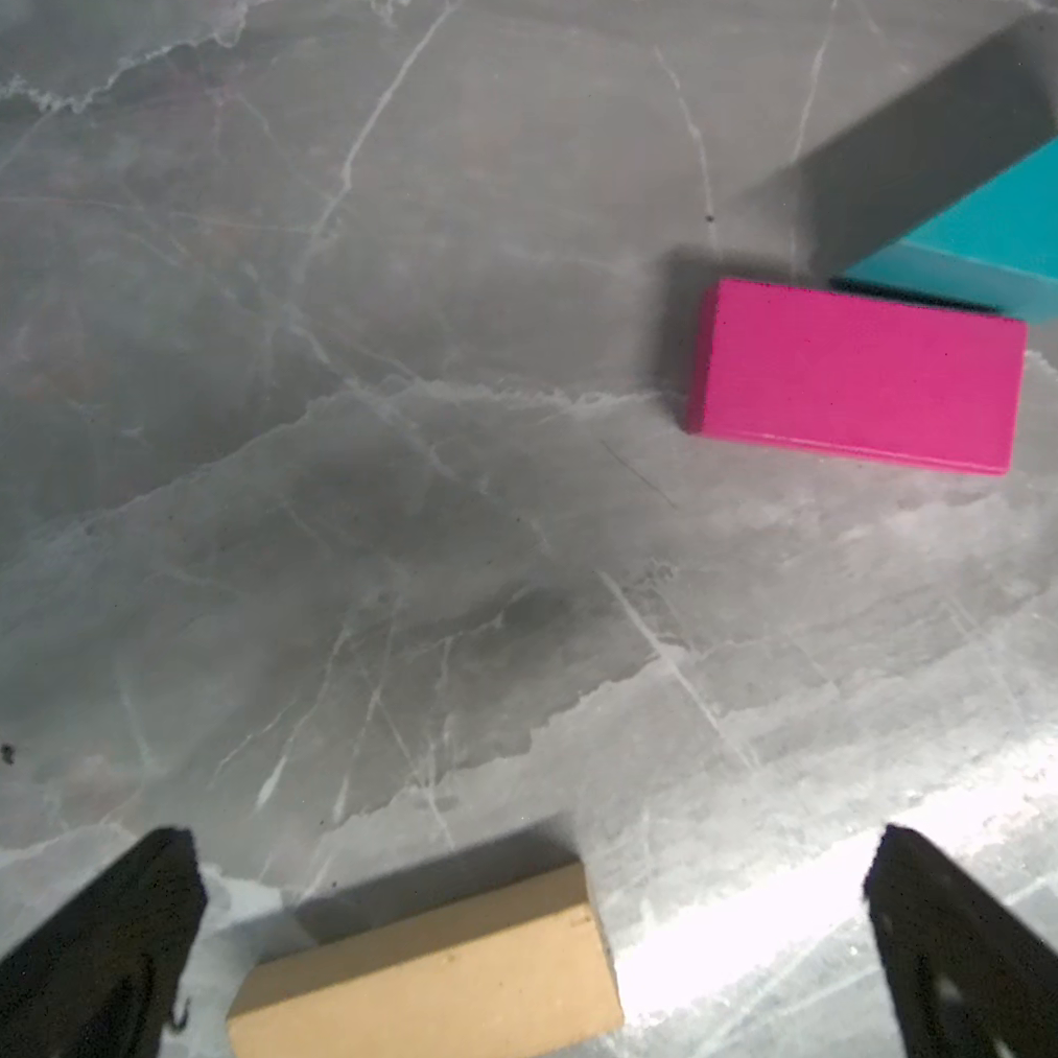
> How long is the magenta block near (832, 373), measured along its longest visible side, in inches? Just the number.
2.5
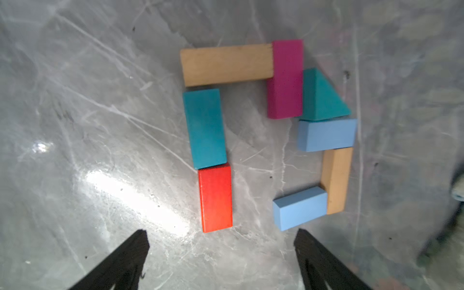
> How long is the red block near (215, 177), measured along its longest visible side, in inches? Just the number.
2.4
